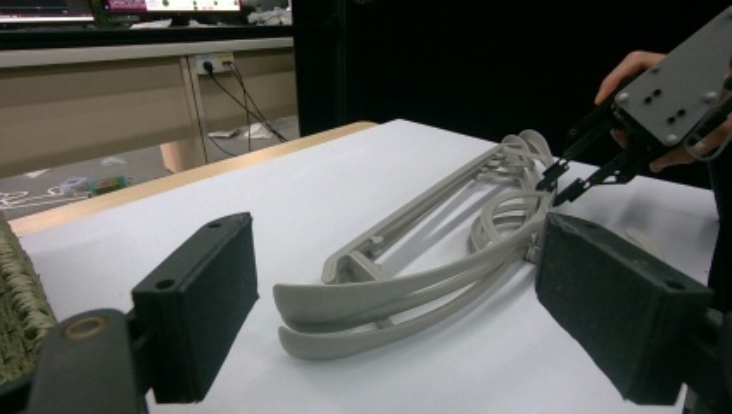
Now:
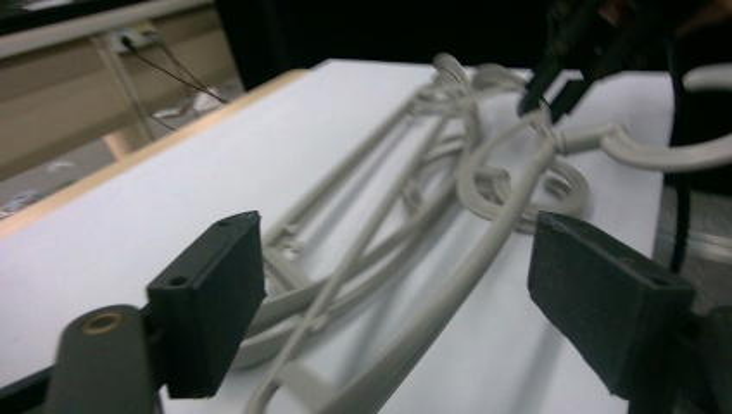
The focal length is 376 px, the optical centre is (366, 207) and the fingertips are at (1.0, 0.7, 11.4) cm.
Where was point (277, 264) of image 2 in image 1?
[362, 264]
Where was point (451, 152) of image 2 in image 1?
[515, 215]
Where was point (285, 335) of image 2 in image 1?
[366, 336]
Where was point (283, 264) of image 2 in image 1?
[368, 265]
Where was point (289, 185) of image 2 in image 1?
[361, 217]
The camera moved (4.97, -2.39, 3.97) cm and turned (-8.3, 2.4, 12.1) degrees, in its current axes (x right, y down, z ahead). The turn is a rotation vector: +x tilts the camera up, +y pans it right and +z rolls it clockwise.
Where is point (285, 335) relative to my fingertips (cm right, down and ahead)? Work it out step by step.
Same point in image 1: (366, 336)
Lens distortion: small
Without the rotation = (366, 336) rotated by (8.3, -2.4, -12.1) degrees = (371, 277)
Disparity in x = 371 - 285 = 86 px
Pixels from centre = 371 - 366 = 5 px
Depth = (focal length · move right - pixels from centre · move ahead) / disparity = (376 · 4.97 - 5 · 3.97) / 86 = (1868.72 - 19.85) / 86 = 1848.87 / 86 = 21.5 cm
Right of the camera = (x - centre x) · depth / focal length = (285 - 366) · 21.5 / 376 = -4.6 cm
Down from the camera = (y - centre y) · depth / focal length = (335 - 207) · 21.5 / 376 = 7.3 cm
Offset = (right, down, depth) - fingertips = (-4.6, 7.3, 21.5) - (1.0, 0.7, 11.4) = (-5.6, 6.6, 10.1) cm
Between the fingers? no
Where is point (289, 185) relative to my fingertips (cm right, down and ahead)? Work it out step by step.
Same point in image 1: (361, 217)
Lens distortion: small
Without the rotation = (361, 217) rotated by (8.3, -2.4, -12.1) degrees = (342, 165)
Disparity in x = 342 - 289 = 53 px
Pixels from centre = 342 - 366 = -24 px
Depth = (focal length · move right - pixels from centre · move ahead) / disparity = (376 · 4.97 - (-24) · 3.97) / 53 = (1868.72 - (-95.28)) / 53 = 1964 / 53 = 37.1 cm
Right of the camera = (x - centre x) · depth / focal length = (289 - 366) · 37.1 / 376 = -7.6 cm
Down from the camera = (y - centre y) · depth / focal length = (185 - 207) · 37.1 / 376 = -2.2 cm
Offset = (right, down, depth) - fingertips = (-7.6, -2.2, 37.1) - (1.0, 0.7, 11.4) = (-8.6, -2.9, 25.7) cm
Between the fingers? no
